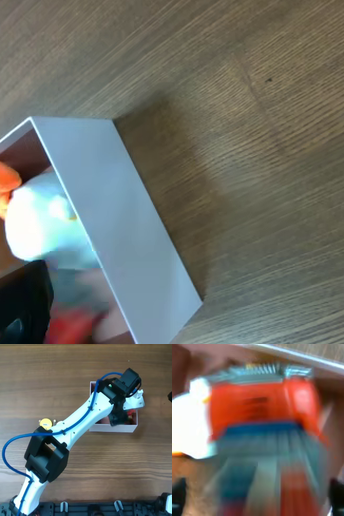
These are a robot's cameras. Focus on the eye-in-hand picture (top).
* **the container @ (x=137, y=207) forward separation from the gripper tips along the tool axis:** 178 millimeters
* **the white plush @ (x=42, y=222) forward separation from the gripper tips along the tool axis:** 156 millimeters
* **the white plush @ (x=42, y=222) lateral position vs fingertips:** 149 millimeters left
